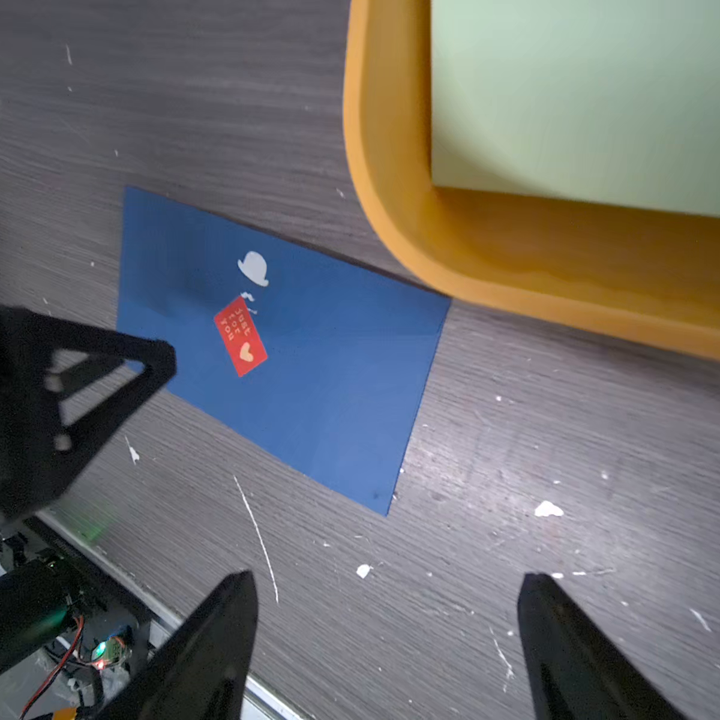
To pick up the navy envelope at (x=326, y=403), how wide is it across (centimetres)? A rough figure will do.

11 centimetres.

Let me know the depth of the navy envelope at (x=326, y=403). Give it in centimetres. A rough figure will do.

22 centimetres.

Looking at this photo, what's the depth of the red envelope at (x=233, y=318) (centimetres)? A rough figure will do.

24 centimetres.

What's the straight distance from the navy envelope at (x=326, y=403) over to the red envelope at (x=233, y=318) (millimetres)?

74 millimetres.

